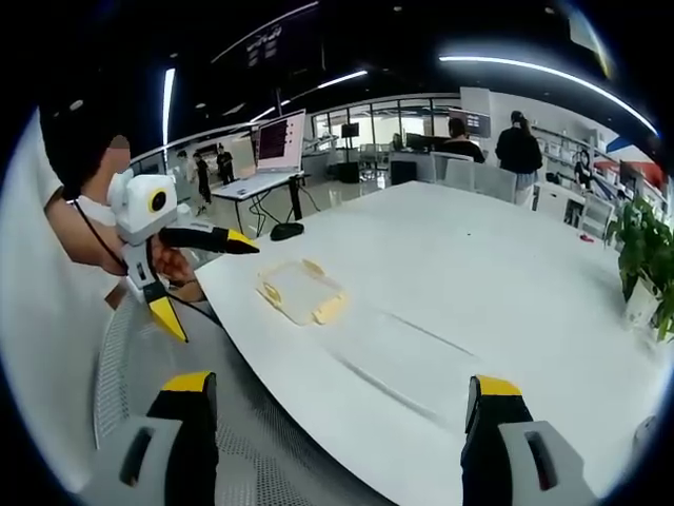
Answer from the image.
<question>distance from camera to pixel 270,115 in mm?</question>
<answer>In this image, the depth of pixel 270,115 is roughly 4548 mm.</answer>
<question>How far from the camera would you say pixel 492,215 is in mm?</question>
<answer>In camera coordinates, pixel 492,215 has a depth of 662 mm.</answer>
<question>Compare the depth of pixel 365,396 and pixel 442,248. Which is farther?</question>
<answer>Given pixel 365,396 and pixel 442,248, the farther one from the lens is pixel 442,248.</answer>
